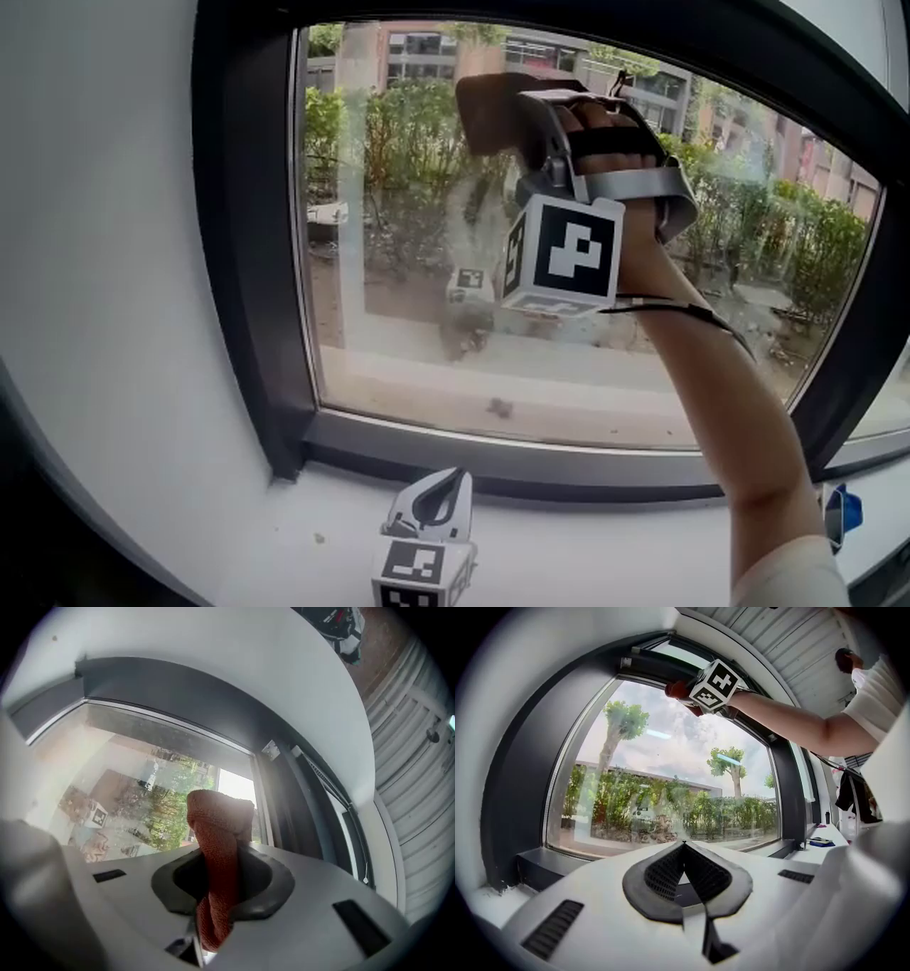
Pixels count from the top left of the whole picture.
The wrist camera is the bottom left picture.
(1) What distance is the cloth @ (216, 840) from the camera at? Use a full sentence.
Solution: The z-distance from the camera to the cloth @ (216, 840) is 0.078 metres.
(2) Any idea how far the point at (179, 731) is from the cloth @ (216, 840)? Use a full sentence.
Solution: The real-world distance between the point at (179, 731) and the cloth @ (216, 840) is approximately 0.275 metres.
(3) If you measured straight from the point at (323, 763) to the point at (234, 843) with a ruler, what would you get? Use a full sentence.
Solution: From the point at (323, 763) to the point at (234, 843) it is 0.479 metres.
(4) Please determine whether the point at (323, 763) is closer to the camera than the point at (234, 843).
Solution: nope
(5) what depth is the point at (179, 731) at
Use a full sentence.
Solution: The distance from the camera to the point at (179, 731) comes out to 0.248 metres.
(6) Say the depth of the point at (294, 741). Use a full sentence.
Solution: The camera is separated from the point at (294, 741) by 0.268 metres.
